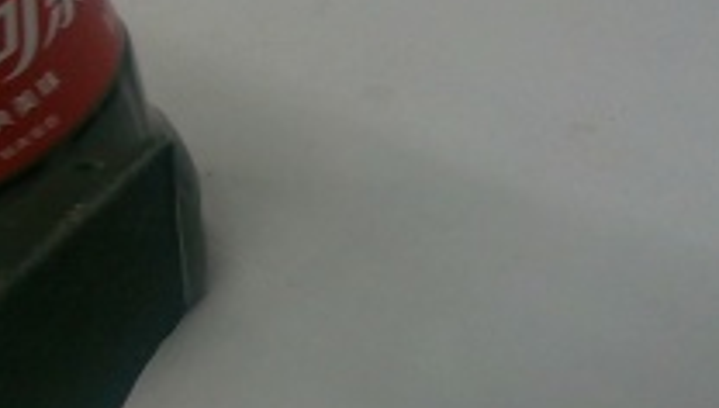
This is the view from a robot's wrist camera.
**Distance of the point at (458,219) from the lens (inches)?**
7.4 in

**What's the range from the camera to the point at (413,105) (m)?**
0.214 m

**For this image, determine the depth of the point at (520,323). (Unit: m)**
0.168 m

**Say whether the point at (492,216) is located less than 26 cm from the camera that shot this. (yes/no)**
yes

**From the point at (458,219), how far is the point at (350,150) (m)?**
0.038 m

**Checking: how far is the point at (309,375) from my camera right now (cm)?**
17.1 cm

